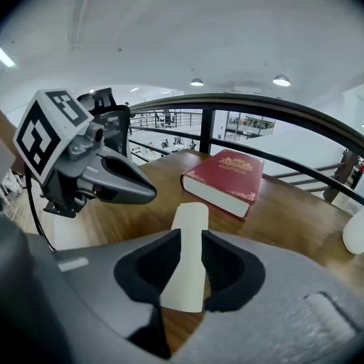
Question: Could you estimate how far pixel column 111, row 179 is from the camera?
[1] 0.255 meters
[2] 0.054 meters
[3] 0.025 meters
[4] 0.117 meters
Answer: 4

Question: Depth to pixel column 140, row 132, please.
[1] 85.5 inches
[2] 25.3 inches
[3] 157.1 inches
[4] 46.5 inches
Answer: 3

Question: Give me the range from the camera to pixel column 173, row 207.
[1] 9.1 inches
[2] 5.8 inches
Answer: 1

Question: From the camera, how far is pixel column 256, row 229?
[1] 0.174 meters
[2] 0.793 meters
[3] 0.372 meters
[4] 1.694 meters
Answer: 1

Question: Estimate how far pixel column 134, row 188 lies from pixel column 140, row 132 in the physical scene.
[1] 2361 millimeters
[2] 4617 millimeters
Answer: 2

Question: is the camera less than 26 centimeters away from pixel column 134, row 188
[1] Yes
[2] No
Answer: 1

